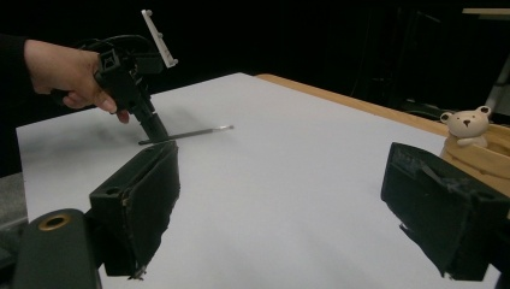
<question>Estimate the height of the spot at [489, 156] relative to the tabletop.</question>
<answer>Measured up from the tabletop, the spot at [489, 156] is at 73 millimeters.</answer>
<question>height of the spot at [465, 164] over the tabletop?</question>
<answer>Relative to the tabletop, the height of the spot at [465, 164] is 58 millimeters.</answer>
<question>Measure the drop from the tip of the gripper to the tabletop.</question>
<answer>To bring its tips level with the tabletop, the hand must descend 137 millimeters.</answer>
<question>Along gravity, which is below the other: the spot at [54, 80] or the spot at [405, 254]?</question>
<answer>The one that's lower is the spot at [405, 254].</answer>
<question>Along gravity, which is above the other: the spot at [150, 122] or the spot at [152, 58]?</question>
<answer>Of the spot at [150, 122] and the spot at [152, 58], the spot at [152, 58] is higher.</answer>
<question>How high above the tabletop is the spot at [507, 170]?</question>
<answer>Relative to the tabletop, the height of the spot at [507, 170] is 66 millimeters.</answer>
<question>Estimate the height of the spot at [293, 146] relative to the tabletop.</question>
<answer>The spot at [293, 146] is 0 millimeters above the tabletop.</answer>
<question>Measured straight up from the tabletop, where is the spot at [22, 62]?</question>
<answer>Measured up from the tabletop, the spot at [22, 62] is at 134 millimeters.</answer>
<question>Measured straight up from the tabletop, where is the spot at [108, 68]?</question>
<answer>Measured up from the tabletop, the spot at [108, 68] is at 122 millimeters.</answer>
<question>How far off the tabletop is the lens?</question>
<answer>The lens's height over the tabletop is 199 millimeters.</answer>
